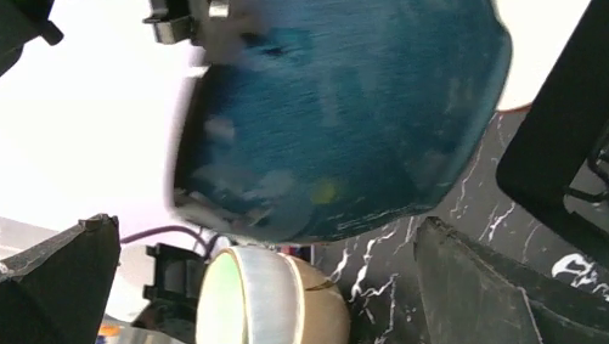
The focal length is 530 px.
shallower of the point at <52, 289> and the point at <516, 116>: the point at <52, 289>
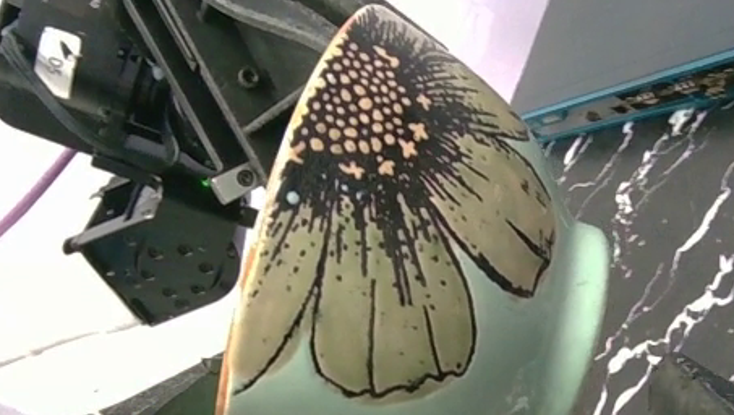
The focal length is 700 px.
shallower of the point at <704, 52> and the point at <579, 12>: the point at <704, 52>
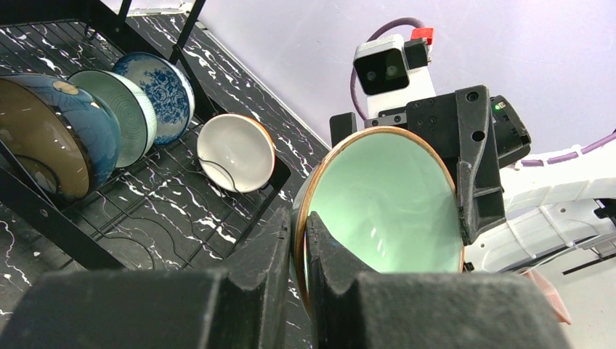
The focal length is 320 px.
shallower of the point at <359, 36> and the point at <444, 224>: the point at <444, 224>
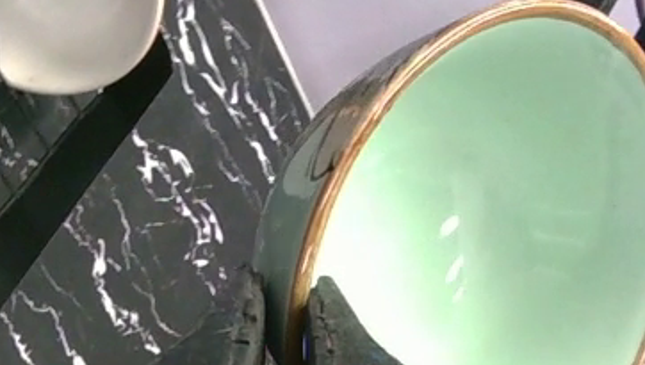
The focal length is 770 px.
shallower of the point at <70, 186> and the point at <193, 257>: the point at <70, 186>
